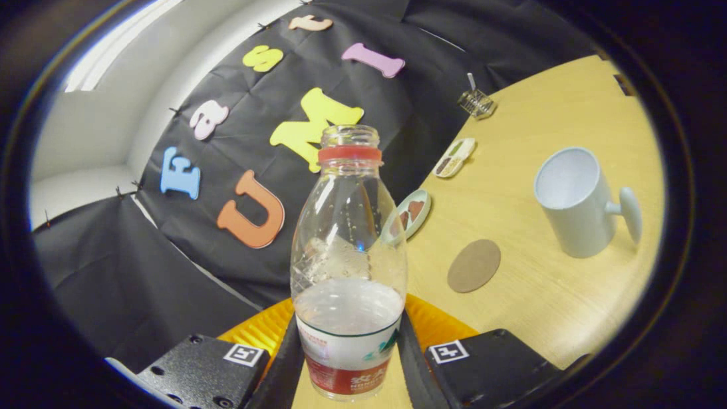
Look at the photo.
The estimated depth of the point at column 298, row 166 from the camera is 0.812 meters.
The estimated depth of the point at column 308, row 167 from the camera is 0.811 meters.
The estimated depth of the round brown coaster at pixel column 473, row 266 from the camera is 0.281 meters.
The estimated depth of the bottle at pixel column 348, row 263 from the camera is 0.090 meters.
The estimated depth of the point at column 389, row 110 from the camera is 0.788 meters.
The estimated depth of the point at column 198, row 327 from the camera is 0.499 meters.
